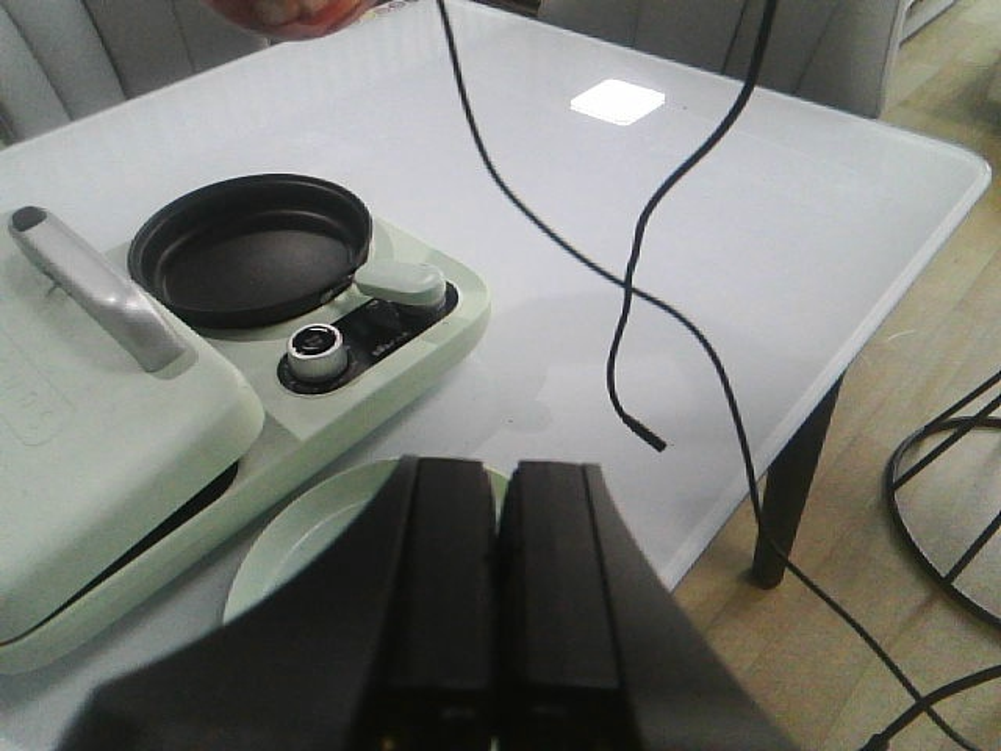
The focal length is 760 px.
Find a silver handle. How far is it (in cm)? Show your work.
Position in the image: (105, 293)
Edges: (80, 302), (113, 267)
Apparent size = sqrt((113 - 80)**2 + (302 - 267)**2) = 48 px
True size ~ 2.3 cm
Distance from the camera = focal length * true size / apparent size = 760 * 2.3 / 48 = 36.4 cm
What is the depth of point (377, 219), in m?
0.59
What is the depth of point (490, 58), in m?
0.96
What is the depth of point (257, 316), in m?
0.49
